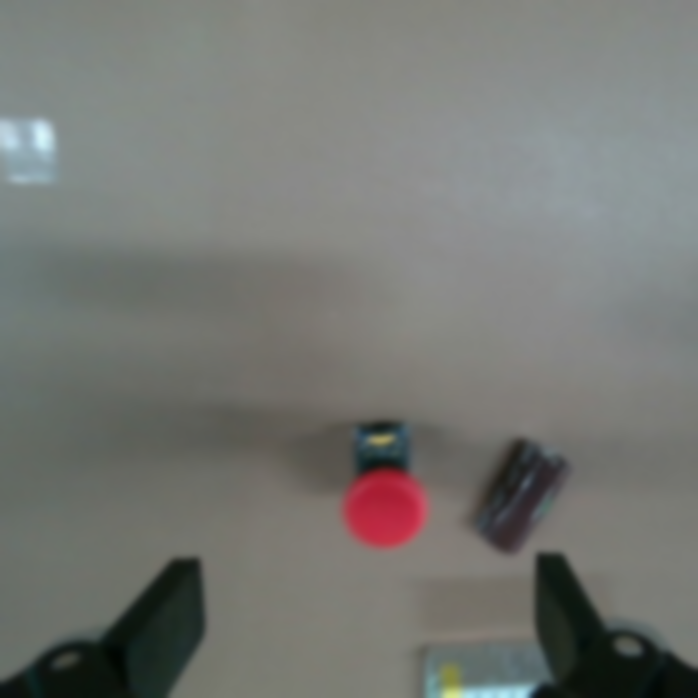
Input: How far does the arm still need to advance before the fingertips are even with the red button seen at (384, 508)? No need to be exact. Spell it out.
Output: Three inches
